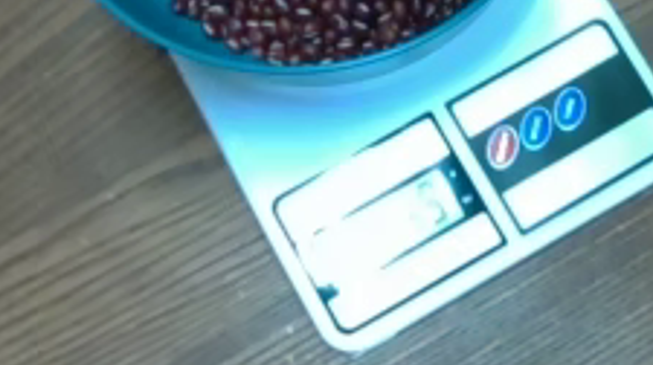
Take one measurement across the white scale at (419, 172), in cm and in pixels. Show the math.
Physical size: about 15.2 cm
Opposite edges: (257, 212), (620, 17)
Size in the image = sqrt((620 - 257)^2 + (212 - 17)^2) = 412 px
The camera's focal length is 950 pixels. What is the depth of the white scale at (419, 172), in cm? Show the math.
Depth = focal length * physical size / size in the image = 950 * 15.2 / 412 = 35.0 cm
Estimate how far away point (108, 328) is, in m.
0.352
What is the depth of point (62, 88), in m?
0.379
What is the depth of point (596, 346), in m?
0.341
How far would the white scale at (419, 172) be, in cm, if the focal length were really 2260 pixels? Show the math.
Depth = focal length * physical size / size in the image = 2260 * 15.2 / 412 = 83.4 cm
